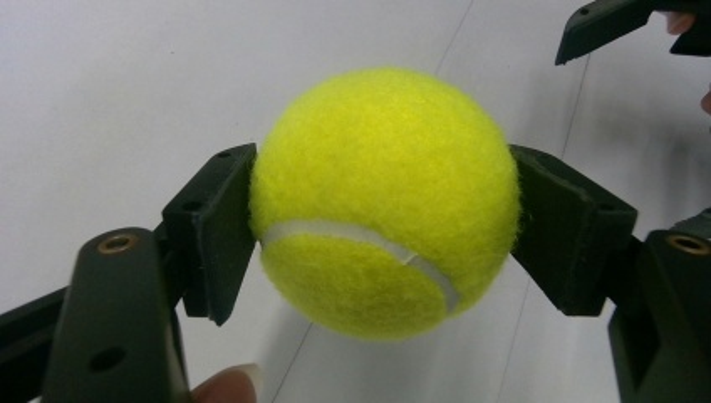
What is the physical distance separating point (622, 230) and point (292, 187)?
0.218 ft

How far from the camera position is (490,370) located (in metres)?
0.17

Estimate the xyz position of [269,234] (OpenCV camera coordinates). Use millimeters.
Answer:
(-17, 6, 71)

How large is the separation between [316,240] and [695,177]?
29.3 cm

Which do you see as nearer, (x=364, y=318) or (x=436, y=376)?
(x=364, y=318)

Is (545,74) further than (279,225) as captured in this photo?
Yes

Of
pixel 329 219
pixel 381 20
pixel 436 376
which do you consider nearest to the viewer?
pixel 329 219

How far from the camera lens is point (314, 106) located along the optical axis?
6.7 cm

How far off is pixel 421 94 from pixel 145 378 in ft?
0.20

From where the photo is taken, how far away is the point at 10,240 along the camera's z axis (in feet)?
0.50

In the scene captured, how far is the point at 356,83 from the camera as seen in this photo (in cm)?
6.8

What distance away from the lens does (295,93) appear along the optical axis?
0.683 ft

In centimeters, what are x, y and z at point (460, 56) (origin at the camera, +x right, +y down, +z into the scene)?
(7.0, -9.8, 24.3)

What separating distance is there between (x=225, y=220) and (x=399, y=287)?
0.04 metres

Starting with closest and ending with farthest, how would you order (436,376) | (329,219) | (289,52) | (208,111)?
1. (329,219)
2. (436,376)
3. (208,111)
4. (289,52)

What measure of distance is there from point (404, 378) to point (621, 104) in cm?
23.8

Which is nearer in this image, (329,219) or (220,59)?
(329,219)

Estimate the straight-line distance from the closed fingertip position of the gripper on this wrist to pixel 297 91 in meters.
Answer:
0.12

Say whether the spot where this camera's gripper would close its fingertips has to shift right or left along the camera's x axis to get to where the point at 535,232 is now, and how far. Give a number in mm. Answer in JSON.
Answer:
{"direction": "right", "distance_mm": 40}

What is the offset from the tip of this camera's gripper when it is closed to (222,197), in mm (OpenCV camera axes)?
(-34, 4, -29)

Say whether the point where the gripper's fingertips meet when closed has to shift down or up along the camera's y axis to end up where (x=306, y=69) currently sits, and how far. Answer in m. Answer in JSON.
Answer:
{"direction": "up", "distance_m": 0.074}

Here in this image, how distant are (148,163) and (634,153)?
29.2cm

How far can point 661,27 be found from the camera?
0.979ft

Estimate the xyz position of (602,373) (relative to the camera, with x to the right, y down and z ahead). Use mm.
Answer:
(123, 85, 179)

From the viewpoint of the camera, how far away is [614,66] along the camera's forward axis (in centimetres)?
26.7

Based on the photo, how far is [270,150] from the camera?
7.0cm

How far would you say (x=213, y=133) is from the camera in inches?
7.44
